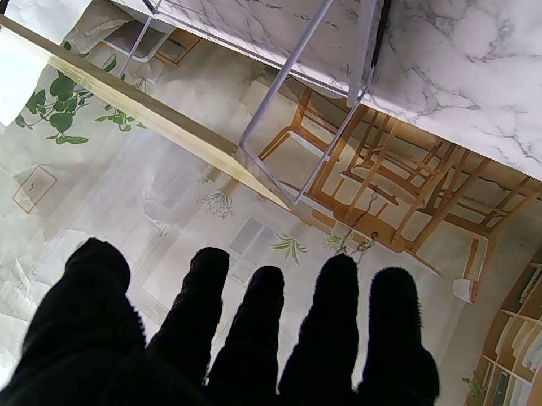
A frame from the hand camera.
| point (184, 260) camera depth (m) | 0.710 |
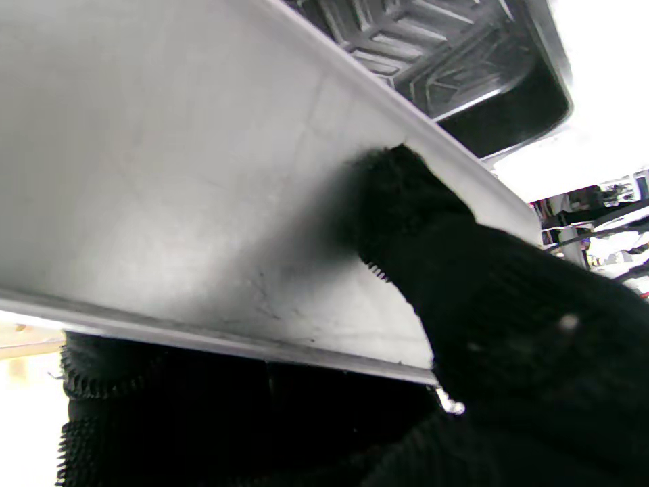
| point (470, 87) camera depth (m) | 0.348 |
